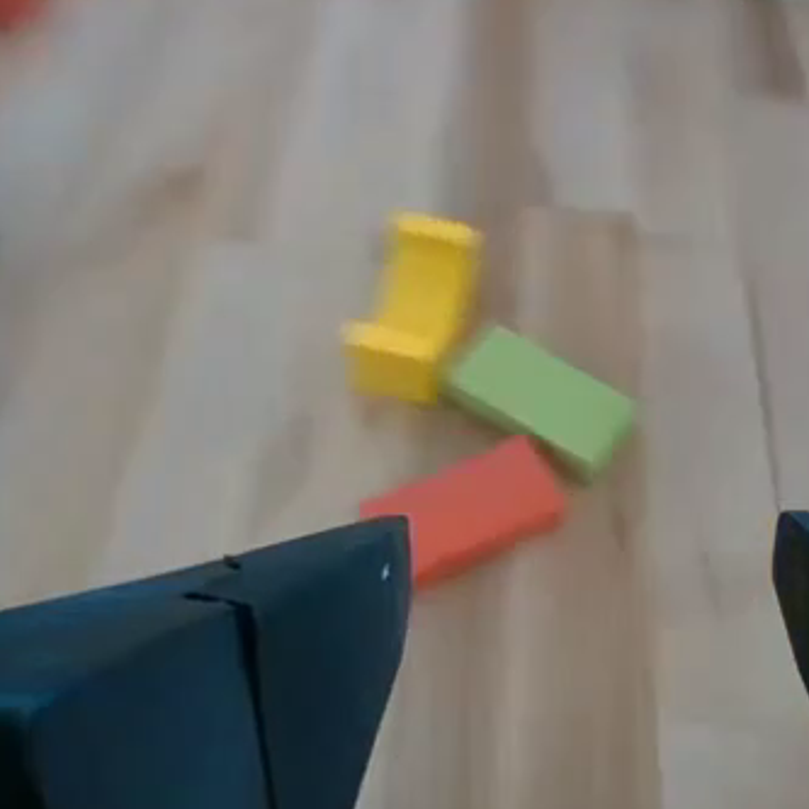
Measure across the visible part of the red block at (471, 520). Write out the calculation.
Physical size ≈ 3.1 cm
Opposite edges: (448, 466), (488, 558)
Size in the image = √((488 − 448)² + (558 − 466)²) = 100 px
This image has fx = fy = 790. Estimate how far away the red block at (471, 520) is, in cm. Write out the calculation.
Distance from the camera = focal length × physical size ÷ size in the image = 790 × 3.1 ÷ 100 = 24.5 cm
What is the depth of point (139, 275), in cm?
30.5
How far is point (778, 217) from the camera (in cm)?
33.6
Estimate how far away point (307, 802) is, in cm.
7.2
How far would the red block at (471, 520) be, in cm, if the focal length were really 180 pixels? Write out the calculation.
Distance from the camera = focal length × physical size ÷ size in the image = 180 × 3.1 ÷ 100 = 5.6 cm
